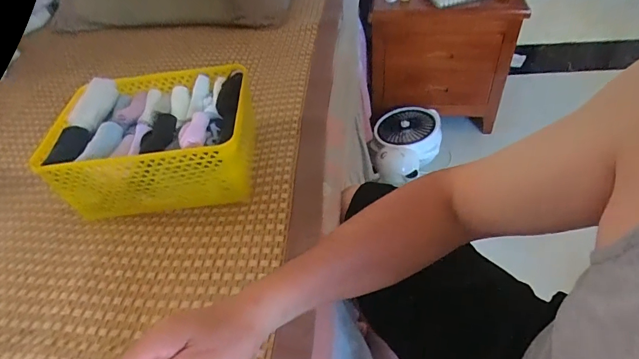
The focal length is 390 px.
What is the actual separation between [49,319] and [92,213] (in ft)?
0.51

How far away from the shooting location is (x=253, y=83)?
0.75 metres

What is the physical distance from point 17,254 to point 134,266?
6.98 inches

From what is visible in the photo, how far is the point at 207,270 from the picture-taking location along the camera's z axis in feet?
1.62

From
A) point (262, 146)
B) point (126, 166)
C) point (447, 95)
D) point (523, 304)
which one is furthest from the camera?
point (447, 95)

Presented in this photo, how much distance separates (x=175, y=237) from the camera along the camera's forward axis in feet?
1.75

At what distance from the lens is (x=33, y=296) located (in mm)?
487

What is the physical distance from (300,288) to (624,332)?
0.821 feet

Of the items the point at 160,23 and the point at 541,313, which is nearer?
the point at 541,313

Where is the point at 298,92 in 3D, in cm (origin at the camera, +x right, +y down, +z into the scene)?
(-3.9, -16.2, 72.4)

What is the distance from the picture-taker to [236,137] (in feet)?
1.68

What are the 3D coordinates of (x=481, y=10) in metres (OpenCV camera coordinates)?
(0.438, -0.457, 1.050)

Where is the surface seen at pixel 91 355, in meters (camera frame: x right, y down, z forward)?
(-0.254, 0.196, 0.433)

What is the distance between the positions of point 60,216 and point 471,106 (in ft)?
3.85

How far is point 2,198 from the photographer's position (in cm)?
62.1

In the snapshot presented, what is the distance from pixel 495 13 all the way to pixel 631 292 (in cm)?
103.7

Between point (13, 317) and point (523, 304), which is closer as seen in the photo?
point (13, 317)

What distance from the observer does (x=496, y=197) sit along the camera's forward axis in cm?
36.2

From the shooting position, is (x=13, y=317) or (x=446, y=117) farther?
(x=446, y=117)

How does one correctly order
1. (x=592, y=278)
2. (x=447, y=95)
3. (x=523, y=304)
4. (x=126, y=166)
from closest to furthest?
(x=592, y=278) < (x=126, y=166) < (x=523, y=304) < (x=447, y=95)

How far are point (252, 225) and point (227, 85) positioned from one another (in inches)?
8.45

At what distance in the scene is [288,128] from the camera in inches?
26.10

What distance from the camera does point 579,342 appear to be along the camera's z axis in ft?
0.91
